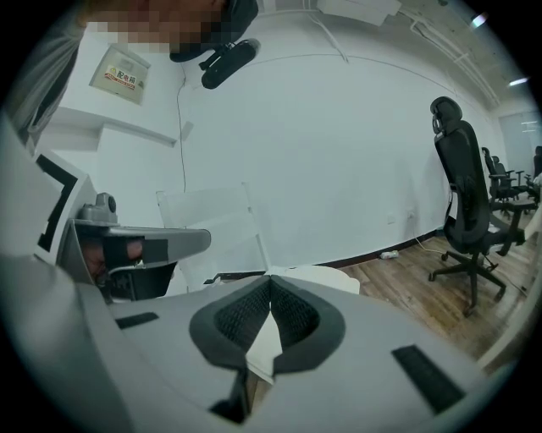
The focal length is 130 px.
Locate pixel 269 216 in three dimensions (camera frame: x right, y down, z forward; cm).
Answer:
(-0.8, 1.1, 101.4)

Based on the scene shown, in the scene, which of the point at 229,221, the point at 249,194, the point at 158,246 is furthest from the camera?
the point at 249,194

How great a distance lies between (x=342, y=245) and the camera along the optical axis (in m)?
0.984

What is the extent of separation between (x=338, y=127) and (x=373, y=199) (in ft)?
2.087

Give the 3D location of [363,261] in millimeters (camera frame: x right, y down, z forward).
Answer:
(839, 418, 972)

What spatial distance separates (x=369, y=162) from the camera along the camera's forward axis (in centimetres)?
82.7

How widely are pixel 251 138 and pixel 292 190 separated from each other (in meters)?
0.523

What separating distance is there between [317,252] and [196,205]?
0.973 meters

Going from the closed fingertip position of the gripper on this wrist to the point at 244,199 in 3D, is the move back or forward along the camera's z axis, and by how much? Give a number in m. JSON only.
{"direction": "forward", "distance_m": 0.410}

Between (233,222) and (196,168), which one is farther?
(196,168)

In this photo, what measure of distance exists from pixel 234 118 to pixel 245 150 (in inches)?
12.02

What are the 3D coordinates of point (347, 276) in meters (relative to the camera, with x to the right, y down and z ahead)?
(0.272, 0.218, 0.389)

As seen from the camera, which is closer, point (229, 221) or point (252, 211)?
point (229, 221)

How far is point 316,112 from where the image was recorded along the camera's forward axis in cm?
80.7

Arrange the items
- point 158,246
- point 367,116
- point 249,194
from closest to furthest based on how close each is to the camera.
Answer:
point 158,246, point 249,194, point 367,116

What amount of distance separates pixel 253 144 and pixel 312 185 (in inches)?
22.01

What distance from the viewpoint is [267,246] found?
1068mm

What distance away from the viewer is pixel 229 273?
1.141 meters

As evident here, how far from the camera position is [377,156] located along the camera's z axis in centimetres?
80.6

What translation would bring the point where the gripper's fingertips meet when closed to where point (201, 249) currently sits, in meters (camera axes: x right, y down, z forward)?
(-0.069, -0.016, 0.024)

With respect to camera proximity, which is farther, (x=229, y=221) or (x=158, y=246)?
(x=229, y=221)

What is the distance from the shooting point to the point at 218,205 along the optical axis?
0.419 metres

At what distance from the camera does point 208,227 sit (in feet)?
1.253

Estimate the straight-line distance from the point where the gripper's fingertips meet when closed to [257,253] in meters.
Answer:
1.028

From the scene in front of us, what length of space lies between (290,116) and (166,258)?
44.30 inches

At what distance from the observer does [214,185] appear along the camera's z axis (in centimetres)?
102.0

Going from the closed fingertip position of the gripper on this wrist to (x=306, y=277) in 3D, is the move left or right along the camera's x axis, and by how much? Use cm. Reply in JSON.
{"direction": "right", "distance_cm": 13.9}
